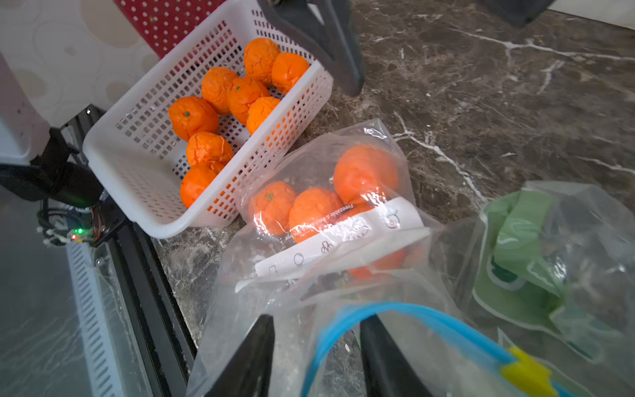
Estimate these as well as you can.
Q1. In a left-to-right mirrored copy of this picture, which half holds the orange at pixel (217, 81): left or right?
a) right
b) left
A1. a

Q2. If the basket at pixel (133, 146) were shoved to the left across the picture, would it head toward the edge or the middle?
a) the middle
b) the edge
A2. b

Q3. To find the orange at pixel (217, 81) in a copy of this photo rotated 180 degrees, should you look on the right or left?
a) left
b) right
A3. b

